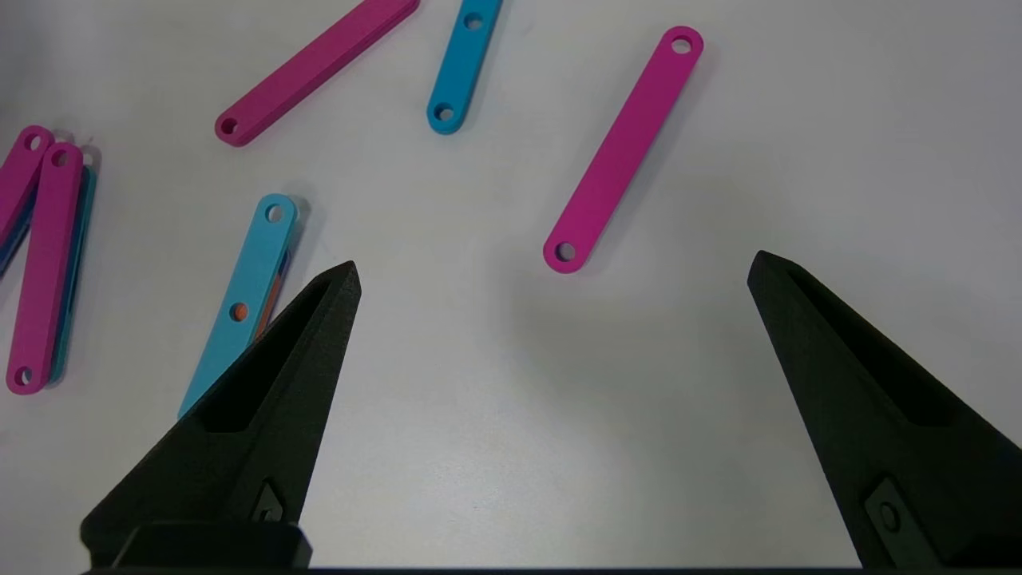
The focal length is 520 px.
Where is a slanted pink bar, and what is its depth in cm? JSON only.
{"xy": [29, 364], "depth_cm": 25.3}
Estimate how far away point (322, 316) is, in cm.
10.1
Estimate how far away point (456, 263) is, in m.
0.249
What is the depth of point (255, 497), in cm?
7.3
